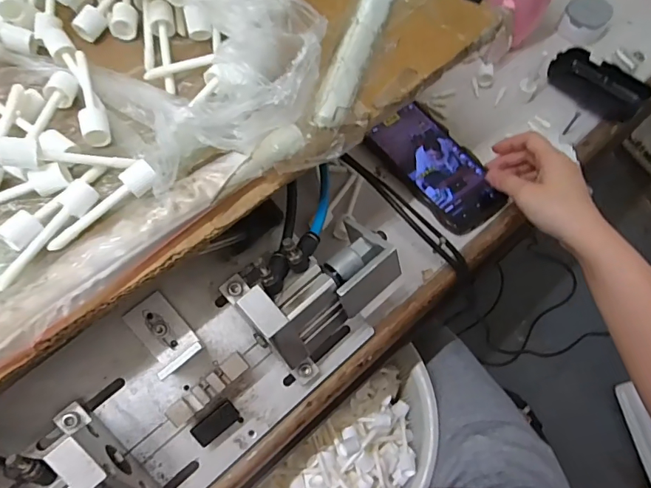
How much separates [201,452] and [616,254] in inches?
15.01

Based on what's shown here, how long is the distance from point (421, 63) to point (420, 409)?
414mm

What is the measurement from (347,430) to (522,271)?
0.78 m

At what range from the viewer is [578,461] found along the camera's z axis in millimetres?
1059

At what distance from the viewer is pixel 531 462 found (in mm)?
494

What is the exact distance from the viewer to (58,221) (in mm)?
304

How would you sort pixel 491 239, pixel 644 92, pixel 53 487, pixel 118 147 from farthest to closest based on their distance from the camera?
pixel 644 92
pixel 491 239
pixel 118 147
pixel 53 487

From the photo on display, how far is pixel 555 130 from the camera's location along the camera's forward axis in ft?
1.74

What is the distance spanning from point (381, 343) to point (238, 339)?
0.435ft

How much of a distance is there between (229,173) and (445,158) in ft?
0.92

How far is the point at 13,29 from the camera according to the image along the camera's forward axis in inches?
14.76

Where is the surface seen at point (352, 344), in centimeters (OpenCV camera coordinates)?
(2.5, 9.3, 40.9)

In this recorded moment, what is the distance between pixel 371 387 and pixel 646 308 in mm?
335

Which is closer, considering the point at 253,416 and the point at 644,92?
the point at 253,416

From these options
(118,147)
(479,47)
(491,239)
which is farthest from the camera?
(491,239)

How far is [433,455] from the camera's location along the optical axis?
53.4 cm

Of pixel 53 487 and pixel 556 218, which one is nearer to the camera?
pixel 53 487

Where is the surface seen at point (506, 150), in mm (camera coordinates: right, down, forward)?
(189, -94, 486)

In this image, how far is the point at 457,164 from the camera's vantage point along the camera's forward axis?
0.51 meters

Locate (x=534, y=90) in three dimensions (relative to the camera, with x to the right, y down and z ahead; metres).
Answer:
(0.242, -0.174, 0.544)

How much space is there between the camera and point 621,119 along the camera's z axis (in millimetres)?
535

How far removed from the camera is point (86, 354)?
0.36 m

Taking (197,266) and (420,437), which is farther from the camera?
(420,437)
